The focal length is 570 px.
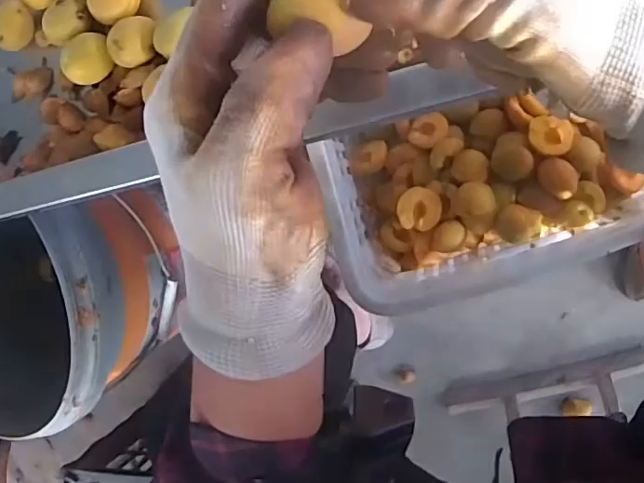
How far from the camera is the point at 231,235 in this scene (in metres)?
0.179

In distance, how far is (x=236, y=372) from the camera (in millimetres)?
204

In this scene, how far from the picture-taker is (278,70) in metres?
0.173

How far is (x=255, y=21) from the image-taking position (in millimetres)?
202

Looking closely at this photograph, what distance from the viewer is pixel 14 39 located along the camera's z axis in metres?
0.406

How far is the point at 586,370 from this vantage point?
2.471ft

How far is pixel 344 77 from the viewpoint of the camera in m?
0.229

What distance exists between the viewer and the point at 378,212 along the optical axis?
2.167ft

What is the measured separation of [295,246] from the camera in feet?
0.633
